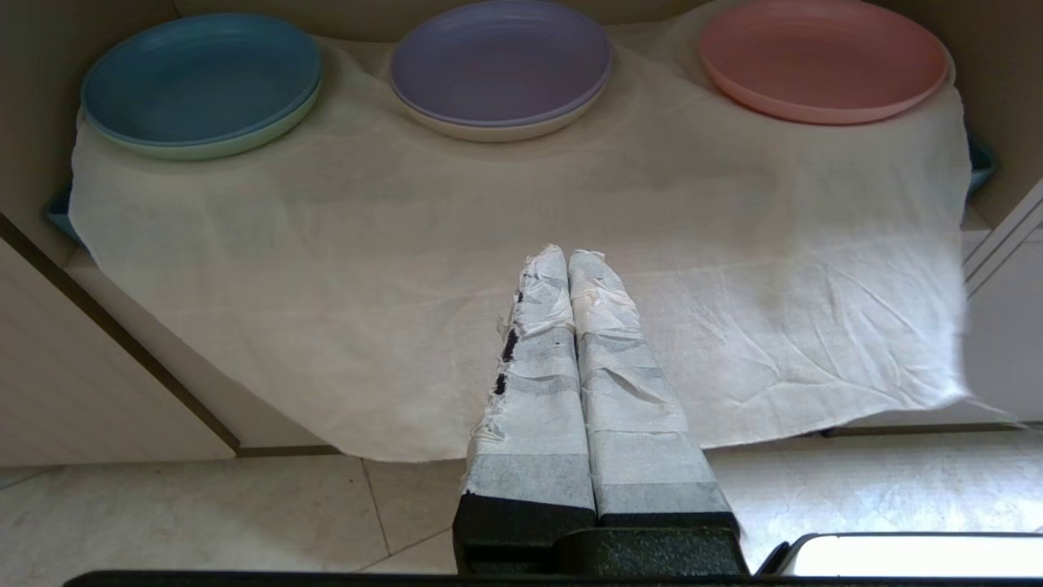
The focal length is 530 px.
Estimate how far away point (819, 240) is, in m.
0.431
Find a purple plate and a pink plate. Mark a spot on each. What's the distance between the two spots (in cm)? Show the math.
Purple plate: pixel (501, 63), depth ~ 50.5 cm
Pink plate: pixel (824, 62), depth ~ 49.0 cm
Difference across the image ~ 30.4 cm
Depth difference = 50.5 - 49.0 = 1.5 cm
Distance = sqrt(difference across the image**2 + depth difference**2) = sqrt(30.4**2 + 1.5**2) = 30.4 cm
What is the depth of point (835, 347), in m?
0.453
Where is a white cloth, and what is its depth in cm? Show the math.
Position in the image: (320, 251)
Edges: (116, 284), (963, 198)
Span in the image = sqrt((963 - 116)**2 + (284 - 198)**2) = 851 px
True span ~ 73.2 cm
Depth = focal length * true span / span in the image = 530 * 73.2 / 851 = 45.6 cm
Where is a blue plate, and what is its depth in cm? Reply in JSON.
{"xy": [208, 76], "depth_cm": 52.0}
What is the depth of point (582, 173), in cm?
42.9
